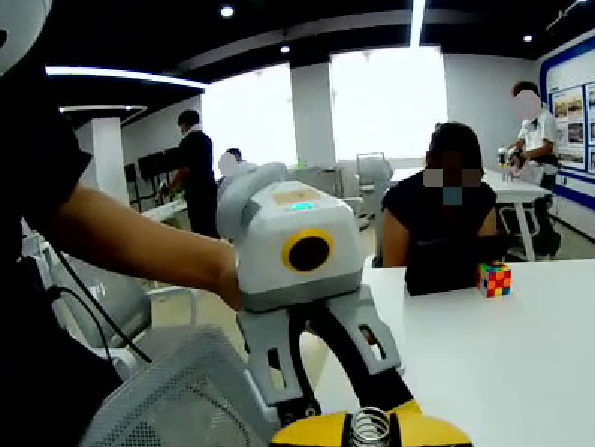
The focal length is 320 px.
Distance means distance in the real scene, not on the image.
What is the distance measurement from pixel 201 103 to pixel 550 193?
17.306 ft

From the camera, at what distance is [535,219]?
1.917 m

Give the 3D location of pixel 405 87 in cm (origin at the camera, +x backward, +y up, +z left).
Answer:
(-410.8, 202.9, -145.2)

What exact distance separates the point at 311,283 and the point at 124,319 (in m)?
1.446

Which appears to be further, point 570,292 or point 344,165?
point 344,165

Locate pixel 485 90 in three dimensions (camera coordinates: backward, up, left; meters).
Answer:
(-3.705, 2.051, -2.551)

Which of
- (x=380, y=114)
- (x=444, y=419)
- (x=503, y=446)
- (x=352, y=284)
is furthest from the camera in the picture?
(x=380, y=114)

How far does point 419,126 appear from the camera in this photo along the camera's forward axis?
4.176 m

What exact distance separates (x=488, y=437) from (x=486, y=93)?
15.632 feet

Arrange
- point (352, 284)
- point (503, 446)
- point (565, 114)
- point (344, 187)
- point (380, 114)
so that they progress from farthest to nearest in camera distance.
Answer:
point (344, 187), point (380, 114), point (565, 114), point (503, 446), point (352, 284)

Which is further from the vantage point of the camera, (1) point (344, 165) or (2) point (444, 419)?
(1) point (344, 165)

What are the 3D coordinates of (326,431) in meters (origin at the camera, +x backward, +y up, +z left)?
(-0.081, -0.063, -0.006)

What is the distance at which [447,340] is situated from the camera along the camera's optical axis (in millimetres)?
433

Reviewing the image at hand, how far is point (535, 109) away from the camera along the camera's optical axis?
194.3 cm

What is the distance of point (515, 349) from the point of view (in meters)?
0.362

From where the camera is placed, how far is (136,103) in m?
5.366

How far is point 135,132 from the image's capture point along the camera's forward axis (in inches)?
226.04

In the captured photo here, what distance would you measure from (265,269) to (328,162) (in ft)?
15.280

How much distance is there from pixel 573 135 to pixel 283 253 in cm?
420.5

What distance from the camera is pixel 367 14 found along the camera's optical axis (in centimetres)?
320.6

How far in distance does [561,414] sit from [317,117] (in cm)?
476.4

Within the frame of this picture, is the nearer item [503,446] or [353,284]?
[353,284]

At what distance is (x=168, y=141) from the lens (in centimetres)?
551.0
